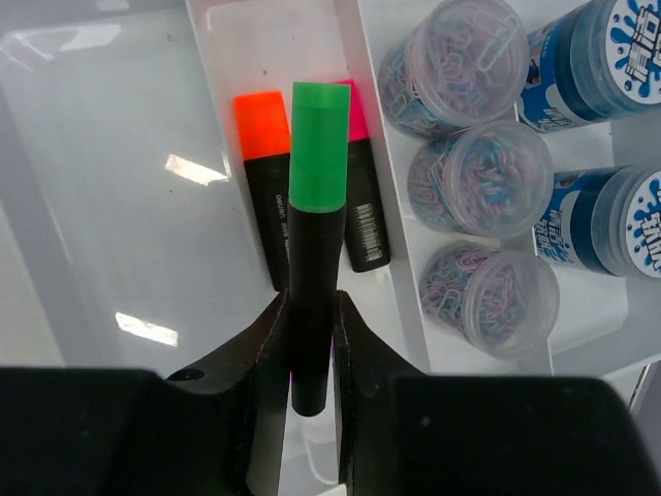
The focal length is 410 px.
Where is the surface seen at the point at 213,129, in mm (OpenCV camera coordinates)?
(-63, -66, 216)

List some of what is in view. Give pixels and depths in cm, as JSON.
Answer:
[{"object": "pink marker", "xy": [362, 221], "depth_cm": 22.7}, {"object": "jars", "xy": [475, 176], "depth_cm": 20.5}, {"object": "orange marker", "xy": [266, 186], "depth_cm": 20.7}, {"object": "green marker", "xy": [315, 207], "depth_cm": 11.0}]

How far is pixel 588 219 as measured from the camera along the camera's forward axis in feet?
0.731

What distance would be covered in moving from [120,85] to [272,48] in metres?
0.080

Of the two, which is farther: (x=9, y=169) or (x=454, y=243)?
(x=454, y=243)

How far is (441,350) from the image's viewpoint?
0.876ft

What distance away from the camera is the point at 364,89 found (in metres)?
0.214

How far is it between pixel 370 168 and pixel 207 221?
9.4 centimetres

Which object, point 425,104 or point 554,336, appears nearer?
point 425,104

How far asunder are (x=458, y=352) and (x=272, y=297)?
131mm

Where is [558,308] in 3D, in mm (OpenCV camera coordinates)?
(127, 30, 224)

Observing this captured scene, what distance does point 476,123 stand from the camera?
20.0cm

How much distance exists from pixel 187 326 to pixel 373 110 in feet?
0.508

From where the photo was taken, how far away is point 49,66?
192mm

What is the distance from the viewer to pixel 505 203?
209mm

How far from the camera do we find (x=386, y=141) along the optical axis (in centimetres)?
20.8

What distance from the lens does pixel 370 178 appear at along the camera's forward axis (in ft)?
0.736

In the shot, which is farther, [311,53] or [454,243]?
[454,243]
